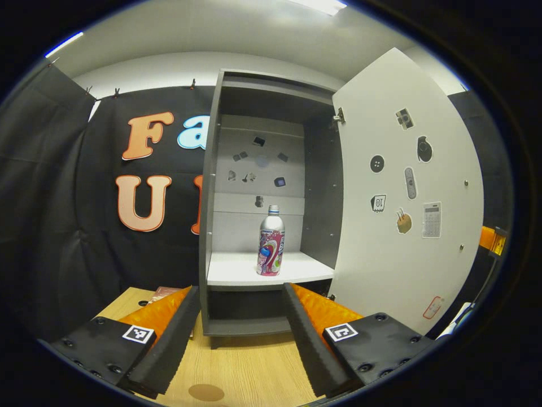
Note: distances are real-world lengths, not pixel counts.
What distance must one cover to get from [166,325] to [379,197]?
39.9 centimetres

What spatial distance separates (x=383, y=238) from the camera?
0.308 m

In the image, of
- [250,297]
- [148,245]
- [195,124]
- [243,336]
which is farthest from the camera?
[195,124]

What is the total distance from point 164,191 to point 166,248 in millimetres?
308

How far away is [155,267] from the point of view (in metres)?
0.701

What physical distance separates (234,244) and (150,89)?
1.154 meters

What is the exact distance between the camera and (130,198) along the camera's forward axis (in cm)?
68.1

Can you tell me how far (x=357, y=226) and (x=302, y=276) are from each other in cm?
19.4

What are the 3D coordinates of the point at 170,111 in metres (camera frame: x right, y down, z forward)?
(-0.517, -0.581, 0.753)

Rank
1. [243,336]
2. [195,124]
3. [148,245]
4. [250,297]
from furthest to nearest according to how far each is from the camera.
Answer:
[195,124], [148,245], [250,297], [243,336]

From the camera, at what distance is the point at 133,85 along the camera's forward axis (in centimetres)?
69.4

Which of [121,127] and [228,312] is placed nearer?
[228,312]

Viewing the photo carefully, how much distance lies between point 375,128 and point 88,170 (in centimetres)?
126.7

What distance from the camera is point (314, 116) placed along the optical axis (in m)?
0.602

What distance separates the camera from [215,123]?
14.56 inches

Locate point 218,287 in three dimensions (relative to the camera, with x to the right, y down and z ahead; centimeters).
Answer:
(-19.0, 37.3, 61.2)

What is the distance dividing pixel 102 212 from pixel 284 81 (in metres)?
1.065

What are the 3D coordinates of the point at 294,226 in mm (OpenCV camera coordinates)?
(96, 103, 698)

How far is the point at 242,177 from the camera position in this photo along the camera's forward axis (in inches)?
26.15

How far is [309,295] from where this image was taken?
4.80 inches

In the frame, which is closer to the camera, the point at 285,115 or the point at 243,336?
the point at 243,336

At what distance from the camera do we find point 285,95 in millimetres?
444

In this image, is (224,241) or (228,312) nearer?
(228,312)
